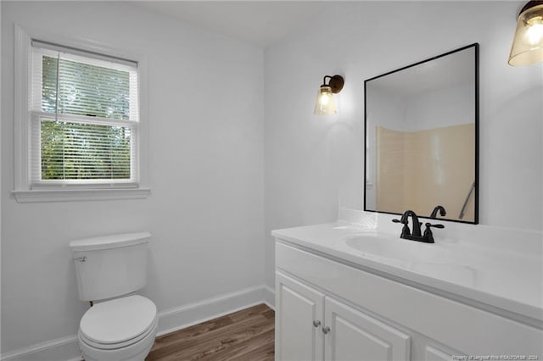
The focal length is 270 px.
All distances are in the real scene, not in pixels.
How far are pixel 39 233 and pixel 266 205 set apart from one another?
1.71 metres

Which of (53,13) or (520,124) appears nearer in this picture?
(520,124)

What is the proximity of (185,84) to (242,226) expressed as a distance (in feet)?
4.41

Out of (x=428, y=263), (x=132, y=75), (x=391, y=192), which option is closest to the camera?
(x=428, y=263)

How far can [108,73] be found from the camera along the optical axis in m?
1.97

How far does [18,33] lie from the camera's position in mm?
1652

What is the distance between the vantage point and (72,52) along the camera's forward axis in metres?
1.84

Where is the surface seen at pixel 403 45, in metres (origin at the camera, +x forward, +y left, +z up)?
(1.55, -0.75, 0.77)

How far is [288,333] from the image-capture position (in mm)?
1492

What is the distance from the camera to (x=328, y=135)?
2.01m

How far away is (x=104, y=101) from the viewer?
195cm

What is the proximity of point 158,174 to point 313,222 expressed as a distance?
1.28 m

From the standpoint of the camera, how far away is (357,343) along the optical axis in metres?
1.11

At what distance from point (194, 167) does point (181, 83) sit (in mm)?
694

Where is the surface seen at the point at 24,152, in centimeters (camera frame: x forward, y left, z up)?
(168, 152, 17)

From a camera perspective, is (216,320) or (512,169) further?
(216,320)

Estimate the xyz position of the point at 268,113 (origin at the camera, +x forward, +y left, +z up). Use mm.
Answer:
(2625, 29, 648)

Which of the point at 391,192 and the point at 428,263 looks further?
the point at 391,192

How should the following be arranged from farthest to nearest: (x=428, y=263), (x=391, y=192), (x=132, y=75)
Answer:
1. (x=132, y=75)
2. (x=391, y=192)
3. (x=428, y=263)

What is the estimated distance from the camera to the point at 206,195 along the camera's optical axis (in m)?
2.37

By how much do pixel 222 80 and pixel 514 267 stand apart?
90.8 inches

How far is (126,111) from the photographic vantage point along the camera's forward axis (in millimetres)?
2037

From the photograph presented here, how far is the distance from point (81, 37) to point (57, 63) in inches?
9.3
